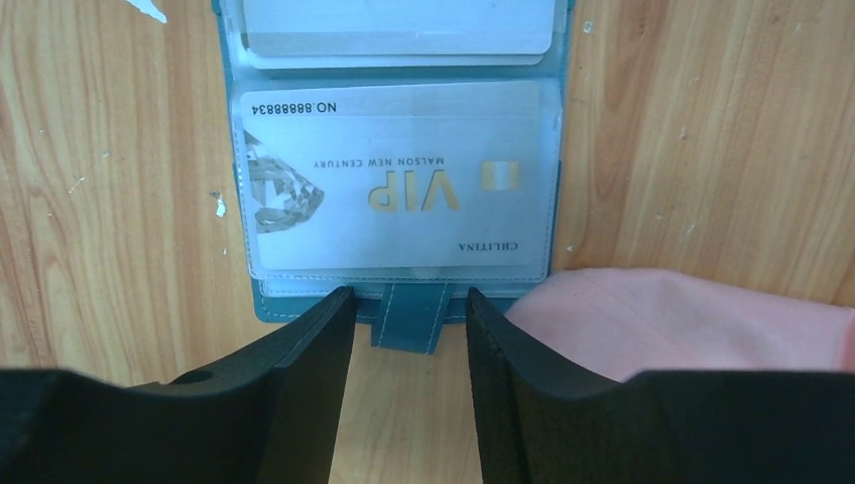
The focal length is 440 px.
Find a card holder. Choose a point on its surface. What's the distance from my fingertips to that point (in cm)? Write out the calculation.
Where the fingertips would meet: at (406, 296), depth: about 14.9 cm
Card holder: at (396, 95), depth: about 12.3 cm
Forward = object depth - fingertip depth = 12.3 - 14.9 = -2.6 cm
Right of the fingertips: about -0.2 cm
Down from the fingertips: about -6.0 cm
Distance = sqrt(forward^2 + right^2 + down^2) = sqrt((-2.6)^2 + (-0.2)^2 + (-6.0)^2) = 6.5 cm
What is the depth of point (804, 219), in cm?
14.3
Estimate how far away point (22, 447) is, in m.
0.031
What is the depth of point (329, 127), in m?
0.125
